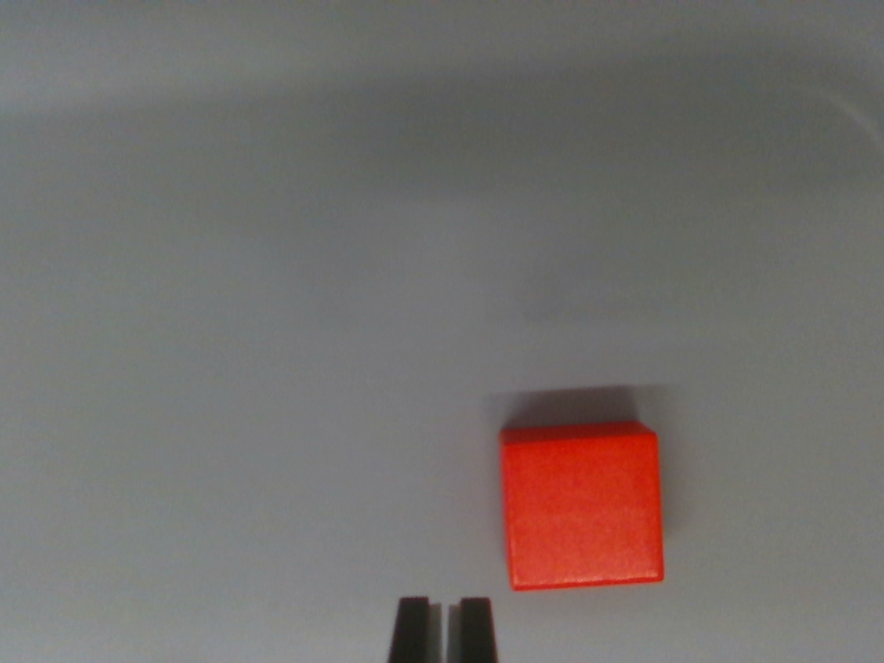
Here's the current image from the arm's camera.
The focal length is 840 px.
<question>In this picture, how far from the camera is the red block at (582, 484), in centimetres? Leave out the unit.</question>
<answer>24.6</answer>
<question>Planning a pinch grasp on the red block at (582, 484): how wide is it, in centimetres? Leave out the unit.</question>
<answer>4.5</answer>
